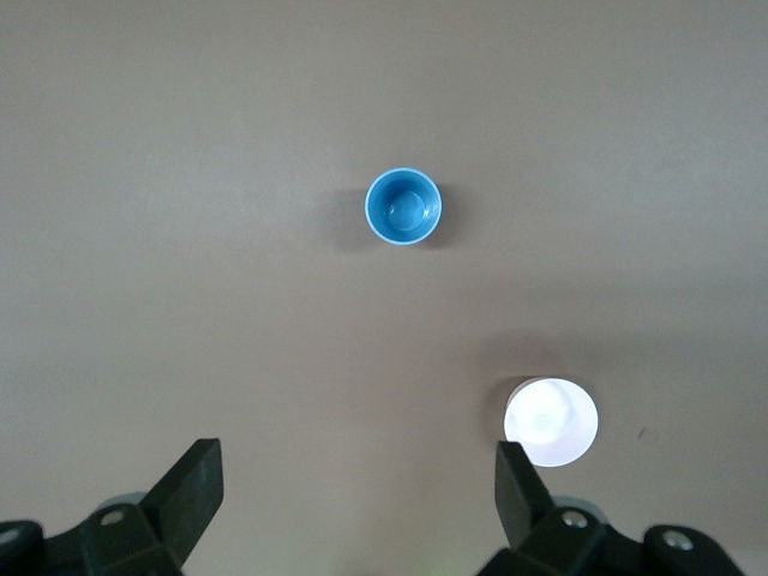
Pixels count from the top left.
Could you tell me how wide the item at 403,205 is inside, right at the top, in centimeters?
7.6cm

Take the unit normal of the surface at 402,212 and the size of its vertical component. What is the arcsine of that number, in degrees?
87 degrees

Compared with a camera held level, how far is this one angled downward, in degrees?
83 degrees

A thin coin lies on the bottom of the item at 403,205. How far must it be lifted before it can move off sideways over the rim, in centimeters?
7.9cm

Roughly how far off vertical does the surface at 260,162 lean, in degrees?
90 degrees

